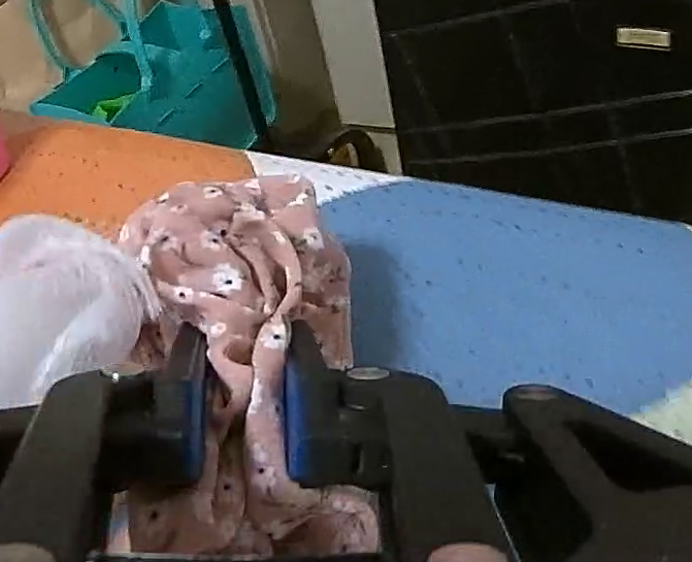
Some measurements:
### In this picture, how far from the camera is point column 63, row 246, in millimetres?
The depth of point column 63, row 246 is 135 millimetres.

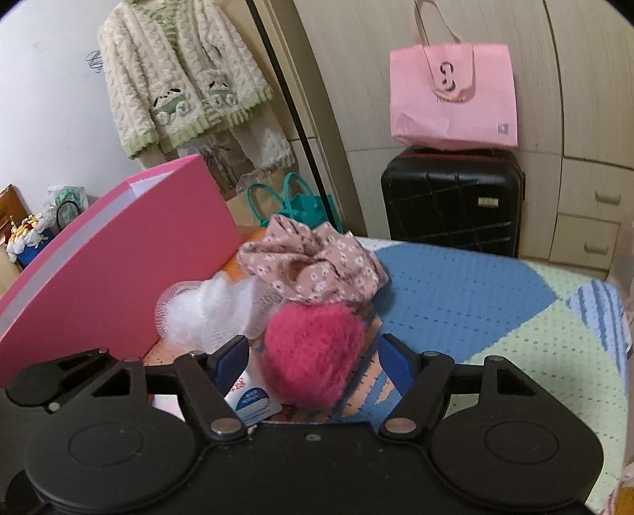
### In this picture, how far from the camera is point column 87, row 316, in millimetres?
The depth of point column 87, row 316 is 180 millimetres.

